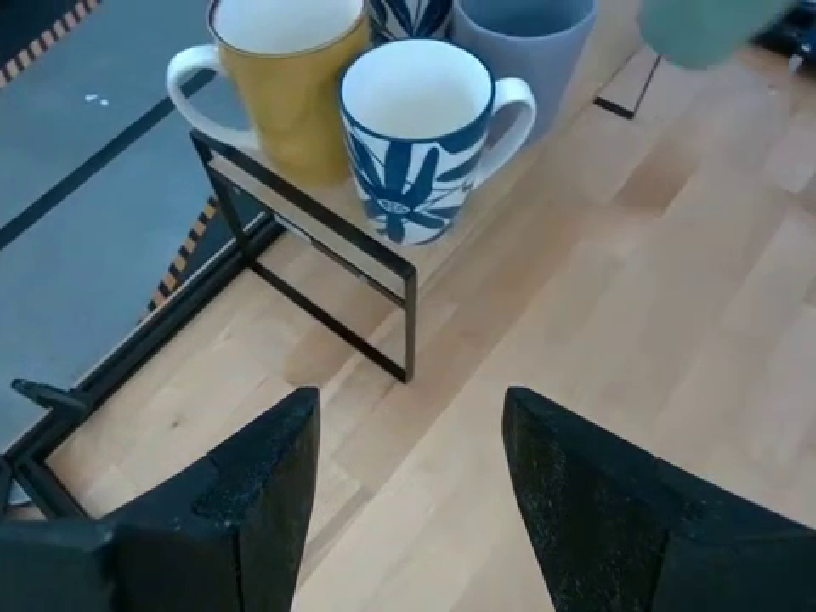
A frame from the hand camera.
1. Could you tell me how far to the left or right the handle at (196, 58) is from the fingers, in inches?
4.3in left
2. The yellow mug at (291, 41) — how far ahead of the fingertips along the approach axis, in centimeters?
25.9cm
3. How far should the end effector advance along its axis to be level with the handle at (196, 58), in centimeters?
26.7cm
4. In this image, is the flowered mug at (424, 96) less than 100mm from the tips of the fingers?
No
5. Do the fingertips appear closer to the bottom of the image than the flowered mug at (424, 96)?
Yes
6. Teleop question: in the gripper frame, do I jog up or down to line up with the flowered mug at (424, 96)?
Up
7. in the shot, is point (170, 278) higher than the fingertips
Yes
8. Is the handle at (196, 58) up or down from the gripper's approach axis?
Up
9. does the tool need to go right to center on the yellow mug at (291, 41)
No
